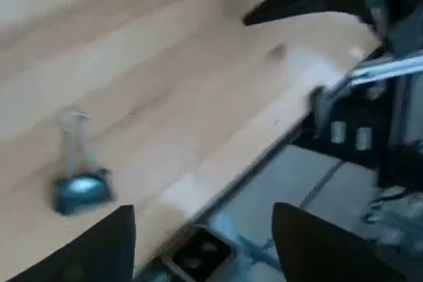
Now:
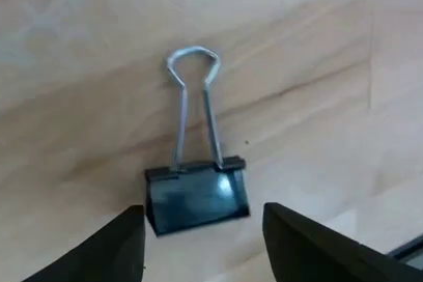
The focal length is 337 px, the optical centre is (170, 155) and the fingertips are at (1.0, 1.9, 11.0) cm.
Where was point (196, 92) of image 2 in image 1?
[76, 134]
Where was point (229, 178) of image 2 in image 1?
[100, 180]
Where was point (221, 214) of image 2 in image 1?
[100, 198]
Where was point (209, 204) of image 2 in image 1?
[92, 195]
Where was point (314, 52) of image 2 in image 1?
[137, 95]
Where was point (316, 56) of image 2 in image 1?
[139, 96]
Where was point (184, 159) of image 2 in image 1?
[76, 170]
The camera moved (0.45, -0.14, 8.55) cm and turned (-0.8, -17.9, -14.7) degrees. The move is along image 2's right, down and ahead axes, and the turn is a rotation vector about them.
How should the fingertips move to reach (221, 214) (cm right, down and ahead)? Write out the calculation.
Same point in image 1: (100, 198)
Lens distortion: small
Corrected for the turn = (100, 198) rotated by (0.8, 17.9, 14.7) degrees = (197, 187)
Shift in y = 187 - 214 = -27 px
Pixels from centre = 187 - 155 = 32 px
Depth = (focal length * move down - pixels from centre * move ahead) / shift = (337 * (-0.14) - 32 * 8.55) / (-27) = (-47.18 - 273.6) / (-27) = -320.78 / (-27) = 11.9 cm
Right of the camera = (x - centre x) * depth / focal length = (221 - 170) * 11.9 / 337 = 1.8 cm
Down from the camera = (y - centre y) * depth / focal length = (214 - 155) * 11.9 / 337 = 2.1 cm
From the fingertips = (right, down, depth) - fingertips = (1.8, 2.1, 11.9) - (1.0, 1.9, 11.0) = (0.8, 0.2, 0.9) cm
Between the fingers? maybe
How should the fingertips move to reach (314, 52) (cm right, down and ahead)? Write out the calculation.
Same point in image 1: (137, 95)
Lens distortion: small
Corrected for the turn = (137, 95) rotated by (0.8, 17.9, 14.7) degrees = (260, 96)
Shift in x = 260 - 314 = -54 px
Pixels from centre = 260 - 170 = 90 px
Depth = (focal length * move right - pixels from centre * move ahead) / shift = (337 * 0.45 - 90 * 8.55) / (-54) = (151.65 - 769.5) / (-54) = -617.85 / (-54) = 11.4 cm
Right of the camera = (x - centre x) * depth / focal length = (314 - 170) * 11.4 / 337 = 4.9 cm
Down from the camera = (y - centre y) * depth / focal length = (52 - 155) * 11.4 / 337 = -3.5 cm
From the fingertips = (right, down, depth) - fingertips = (4.9, -3.5, 11.4) - (1.0, 1.9, 11.0) = (3.9, -5.4, 0.4) cm
Between the fingers? no
